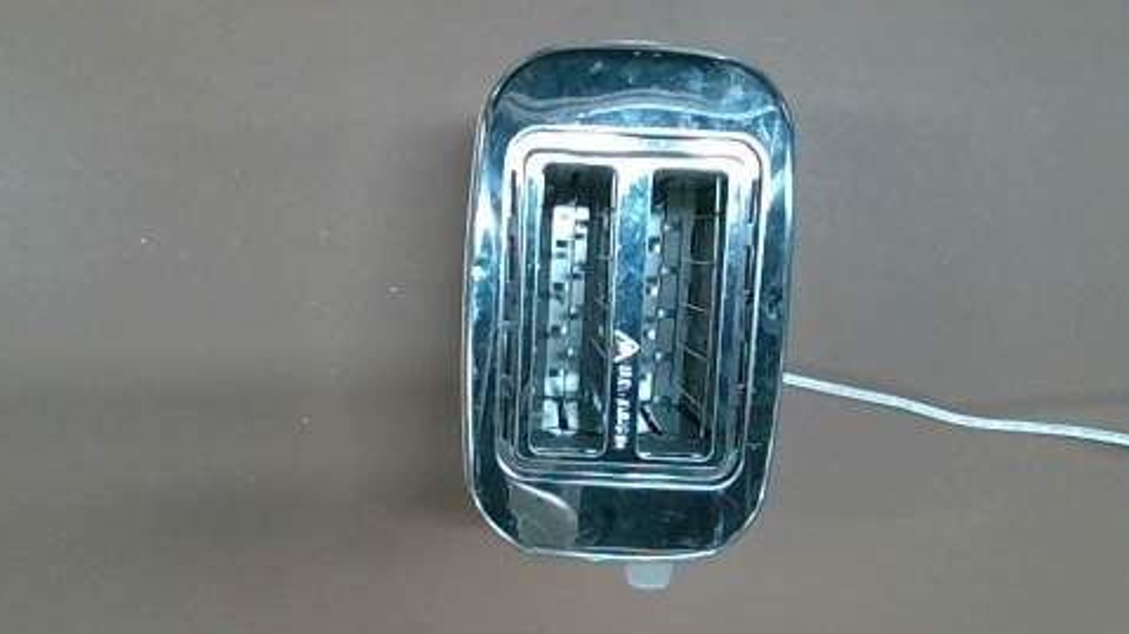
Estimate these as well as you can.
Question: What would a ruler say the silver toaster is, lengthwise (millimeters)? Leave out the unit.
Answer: 246

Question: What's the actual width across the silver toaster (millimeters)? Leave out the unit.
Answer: 154

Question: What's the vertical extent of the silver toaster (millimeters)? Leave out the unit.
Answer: 185

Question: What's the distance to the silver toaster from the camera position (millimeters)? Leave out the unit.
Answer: 429

